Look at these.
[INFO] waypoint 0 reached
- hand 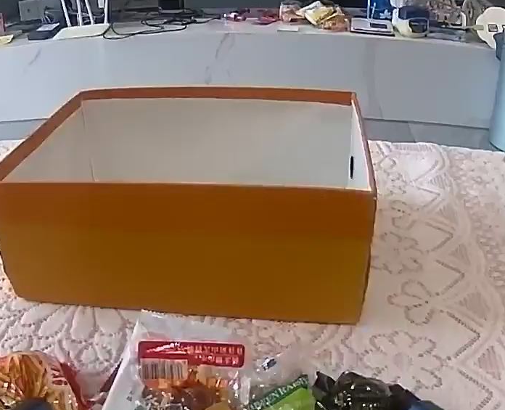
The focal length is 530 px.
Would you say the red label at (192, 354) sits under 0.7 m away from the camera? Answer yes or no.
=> Yes.
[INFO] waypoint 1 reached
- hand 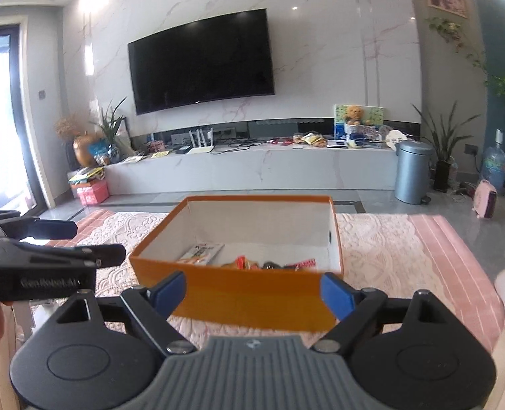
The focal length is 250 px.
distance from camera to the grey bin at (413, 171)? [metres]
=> 1.36
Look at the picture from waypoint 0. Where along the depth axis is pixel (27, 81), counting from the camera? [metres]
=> 1.89
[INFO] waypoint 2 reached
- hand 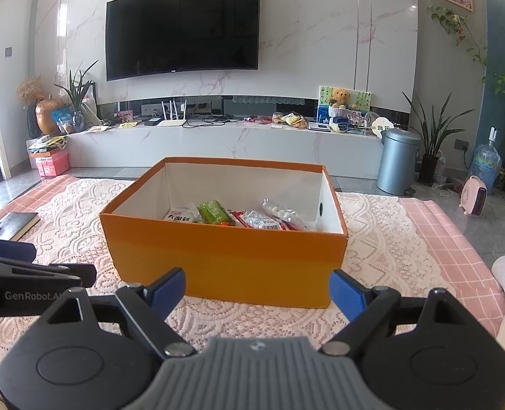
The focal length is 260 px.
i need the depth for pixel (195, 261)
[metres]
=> 0.30
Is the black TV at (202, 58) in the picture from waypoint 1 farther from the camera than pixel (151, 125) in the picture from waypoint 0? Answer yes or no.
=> Yes.
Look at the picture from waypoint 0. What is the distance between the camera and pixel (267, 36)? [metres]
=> 1.76
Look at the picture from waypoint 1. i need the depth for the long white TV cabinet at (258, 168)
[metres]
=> 1.80
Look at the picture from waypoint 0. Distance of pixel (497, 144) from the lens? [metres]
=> 1.70
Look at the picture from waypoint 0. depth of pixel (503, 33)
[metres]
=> 1.60
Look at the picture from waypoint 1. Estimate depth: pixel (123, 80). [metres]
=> 1.87
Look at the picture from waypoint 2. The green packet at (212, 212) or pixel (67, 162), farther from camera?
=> pixel (67, 162)
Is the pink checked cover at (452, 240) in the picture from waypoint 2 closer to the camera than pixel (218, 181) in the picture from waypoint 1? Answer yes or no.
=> Yes.
